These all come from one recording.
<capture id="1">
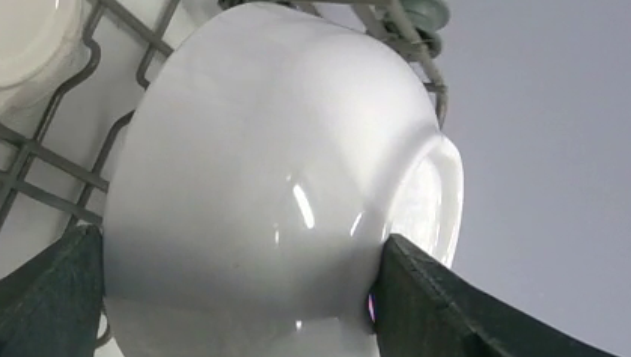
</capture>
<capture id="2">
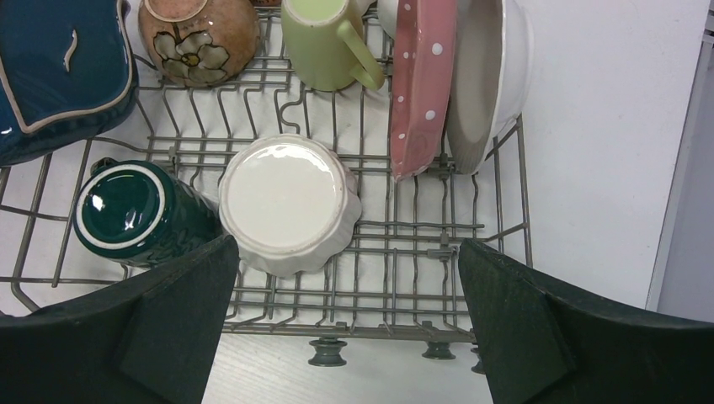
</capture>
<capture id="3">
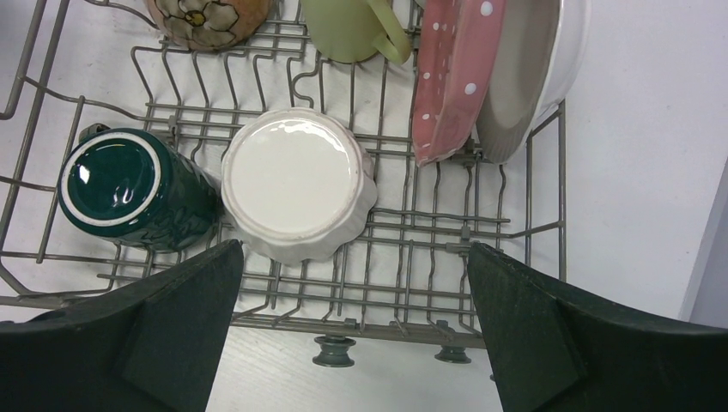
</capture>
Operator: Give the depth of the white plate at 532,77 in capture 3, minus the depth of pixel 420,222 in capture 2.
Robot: -12.9 cm
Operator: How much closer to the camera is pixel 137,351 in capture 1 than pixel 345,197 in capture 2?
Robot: 18.2 cm
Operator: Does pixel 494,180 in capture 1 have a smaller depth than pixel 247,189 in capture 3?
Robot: no
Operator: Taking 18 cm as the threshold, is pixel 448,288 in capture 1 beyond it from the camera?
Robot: no
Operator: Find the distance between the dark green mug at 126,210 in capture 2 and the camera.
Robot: 28.3 cm
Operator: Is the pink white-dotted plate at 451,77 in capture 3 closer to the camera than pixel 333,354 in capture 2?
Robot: yes
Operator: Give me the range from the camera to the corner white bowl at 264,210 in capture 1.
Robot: 13.1 cm
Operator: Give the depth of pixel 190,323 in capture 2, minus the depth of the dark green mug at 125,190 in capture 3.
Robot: -15.1 cm
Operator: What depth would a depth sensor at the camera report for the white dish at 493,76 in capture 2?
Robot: 25.2 cm
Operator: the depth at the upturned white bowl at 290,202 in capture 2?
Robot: 32.7 cm
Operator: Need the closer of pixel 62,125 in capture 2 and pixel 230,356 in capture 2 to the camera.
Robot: pixel 62,125 in capture 2
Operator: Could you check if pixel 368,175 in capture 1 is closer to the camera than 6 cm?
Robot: no
